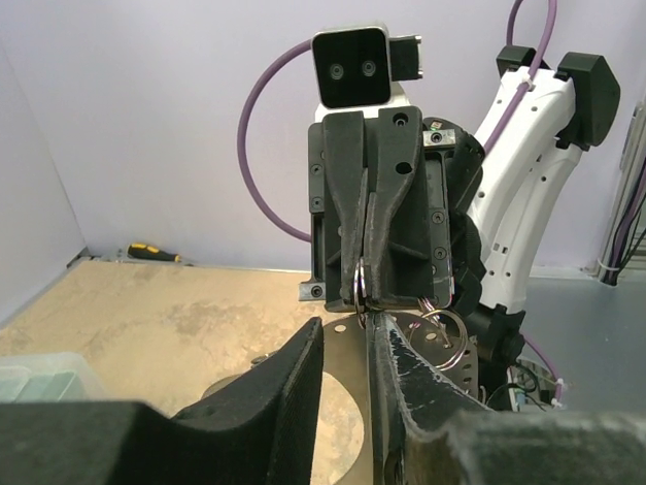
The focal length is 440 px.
[INFO] the spot at pixel column 148, row 370 depth estimate: 66 cm
[INFO] closest to lens, the spot at pixel column 284, row 156 or the spot at pixel column 417, row 224: the spot at pixel column 417, row 224
[INFO] the spot at pixel column 236, row 352 vs the spot at pixel column 28, row 68 farther: the spot at pixel column 28, row 68
[INFO] the spot at pixel column 562, row 267 distance from viewpoint: 78 cm
[INFO] depth to the spot at pixel column 180, row 144: 83 cm
[INFO] 3D dist the spot at pixel column 236, row 352 to the spot at pixel column 28, row 68: 61 cm
[INFO] the spot at pixel column 417, row 224 ↔ the spot at pixel column 284, row 156 distance: 61 cm
